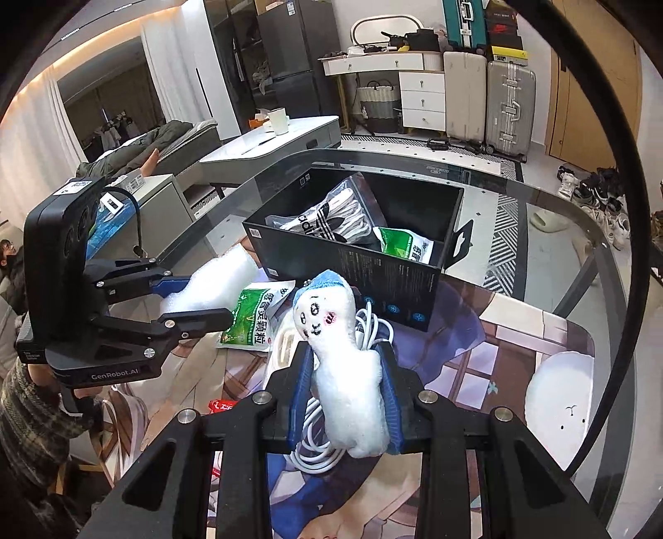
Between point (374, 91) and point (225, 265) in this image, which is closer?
point (225, 265)

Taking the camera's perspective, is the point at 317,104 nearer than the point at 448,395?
No

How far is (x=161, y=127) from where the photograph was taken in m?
1.26

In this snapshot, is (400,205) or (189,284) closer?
(189,284)

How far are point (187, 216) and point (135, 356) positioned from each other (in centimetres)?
70.6

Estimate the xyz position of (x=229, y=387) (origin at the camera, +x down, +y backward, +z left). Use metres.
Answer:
(0.085, -0.188, 0.096)

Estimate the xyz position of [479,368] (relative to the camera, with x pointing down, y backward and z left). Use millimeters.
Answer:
(63, -169, -105)

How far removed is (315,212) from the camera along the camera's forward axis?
237 mm

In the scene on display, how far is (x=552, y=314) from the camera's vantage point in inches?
7.19

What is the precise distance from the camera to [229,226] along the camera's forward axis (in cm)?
43.0

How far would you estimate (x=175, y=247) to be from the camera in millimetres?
363

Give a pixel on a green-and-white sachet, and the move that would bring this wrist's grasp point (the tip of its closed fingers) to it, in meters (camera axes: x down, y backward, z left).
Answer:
(255,319), offset (-0.008, -0.084, 0.078)

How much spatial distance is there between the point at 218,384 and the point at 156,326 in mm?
88

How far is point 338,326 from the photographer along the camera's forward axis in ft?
0.36

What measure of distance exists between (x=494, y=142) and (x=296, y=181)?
5.851ft

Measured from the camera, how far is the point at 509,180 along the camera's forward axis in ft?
1.17

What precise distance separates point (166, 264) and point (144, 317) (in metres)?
0.10

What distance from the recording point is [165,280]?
0.543 feet
